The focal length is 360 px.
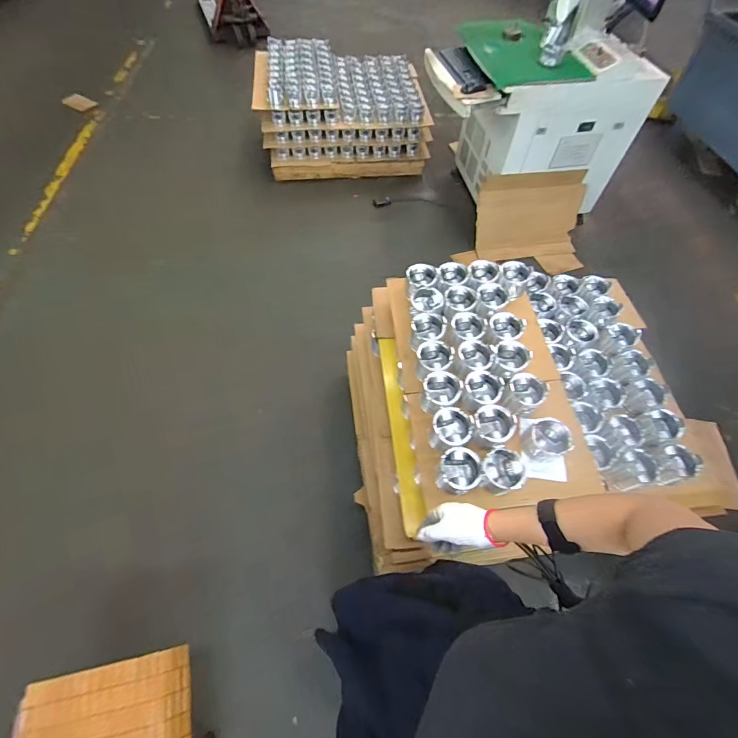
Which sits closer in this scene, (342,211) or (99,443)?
(99,443)

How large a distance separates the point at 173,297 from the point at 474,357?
66.16 inches

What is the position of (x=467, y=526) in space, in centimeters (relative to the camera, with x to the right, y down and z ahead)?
(15.2, 24.4, 56.2)

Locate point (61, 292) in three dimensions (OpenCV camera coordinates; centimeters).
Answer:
(-141.8, -35.1, 167.9)

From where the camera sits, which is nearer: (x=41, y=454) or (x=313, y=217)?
(x=41, y=454)

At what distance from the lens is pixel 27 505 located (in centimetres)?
142.8

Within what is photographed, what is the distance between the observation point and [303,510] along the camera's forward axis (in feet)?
6.763

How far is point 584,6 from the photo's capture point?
5.453 feet

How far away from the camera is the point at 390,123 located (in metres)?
2.311

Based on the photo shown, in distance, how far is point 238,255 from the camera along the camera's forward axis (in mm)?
2087

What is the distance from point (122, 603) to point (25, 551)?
0.455 meters

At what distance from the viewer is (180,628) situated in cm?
174.5

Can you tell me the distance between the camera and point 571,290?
1.266m

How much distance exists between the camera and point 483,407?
899 mm

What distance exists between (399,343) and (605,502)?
671 millimetres

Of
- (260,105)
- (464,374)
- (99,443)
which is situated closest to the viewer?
(464,374)

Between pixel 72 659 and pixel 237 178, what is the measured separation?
2.508 metres

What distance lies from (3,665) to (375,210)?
2.694 meters

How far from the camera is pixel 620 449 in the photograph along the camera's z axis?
0.944 meters

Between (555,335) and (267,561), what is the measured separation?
1809 mm

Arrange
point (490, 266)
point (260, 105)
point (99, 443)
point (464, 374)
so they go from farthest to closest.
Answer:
point (260, 105)
point (99, 443)
point (490, 266)
point (464, 374)

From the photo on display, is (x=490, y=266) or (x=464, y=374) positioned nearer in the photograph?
(x=464, y=374)

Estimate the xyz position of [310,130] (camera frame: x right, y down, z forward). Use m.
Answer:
(-0.373, -1.510, 2.309)
